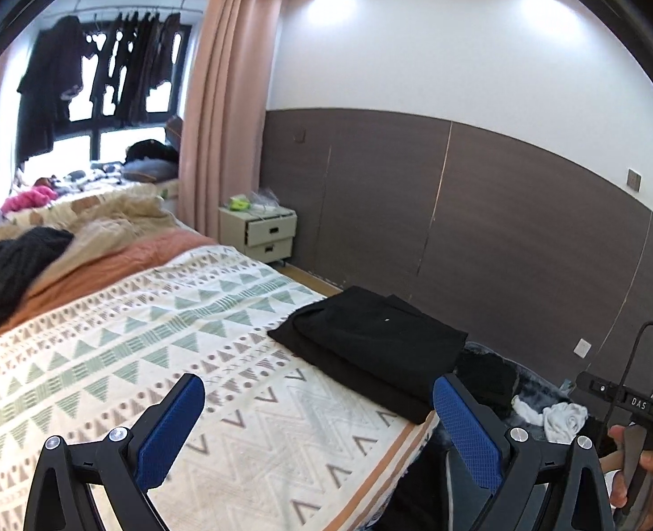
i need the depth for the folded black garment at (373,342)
19.9 inches
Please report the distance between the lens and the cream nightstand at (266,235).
64.9 inches
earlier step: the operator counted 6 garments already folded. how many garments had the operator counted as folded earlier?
6 garments
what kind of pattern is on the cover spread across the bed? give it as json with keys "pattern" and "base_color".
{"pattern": "geometric triangles and zigzags", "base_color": "white"}
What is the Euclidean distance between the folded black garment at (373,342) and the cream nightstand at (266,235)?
50.2 inches
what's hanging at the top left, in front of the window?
dark clothes
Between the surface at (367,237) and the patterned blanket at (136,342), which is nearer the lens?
The patterned blanket at (136,342)
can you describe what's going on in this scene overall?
it's a bedroom with a bed by a wall that's dark panelling below and white above, and clothes are lying on and around the bed. more dark clothes hang in front of a bright window at the back. two gripper ends with blue pads show at the bottom, and part of a hand is visible at the right edge.
